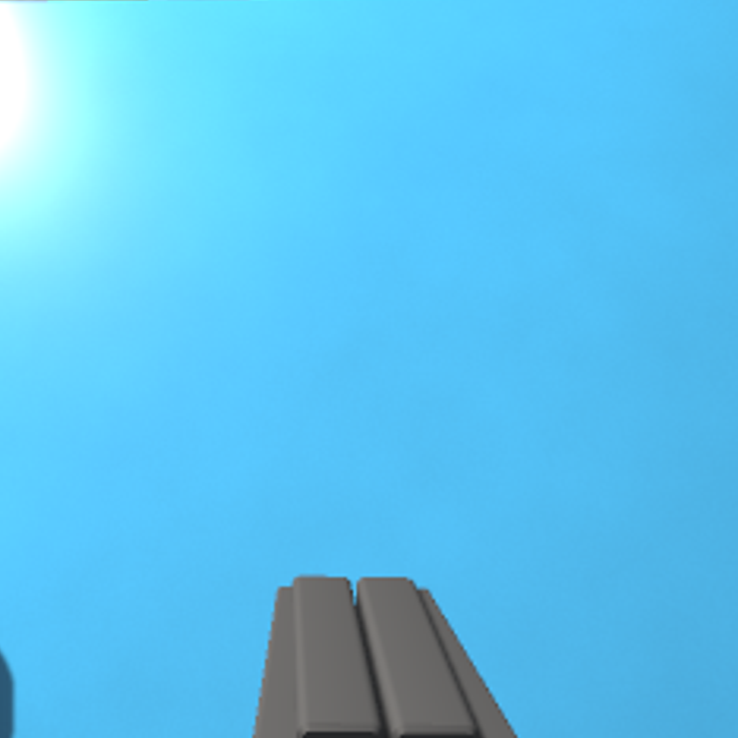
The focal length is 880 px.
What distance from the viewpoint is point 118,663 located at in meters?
0.17

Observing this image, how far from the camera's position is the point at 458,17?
8.72 inches

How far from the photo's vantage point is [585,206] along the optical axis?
0.20 m

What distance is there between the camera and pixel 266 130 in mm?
212

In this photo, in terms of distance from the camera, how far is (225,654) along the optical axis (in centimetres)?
17.2

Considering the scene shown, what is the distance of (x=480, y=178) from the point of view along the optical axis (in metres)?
0.20

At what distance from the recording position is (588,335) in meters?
0.19
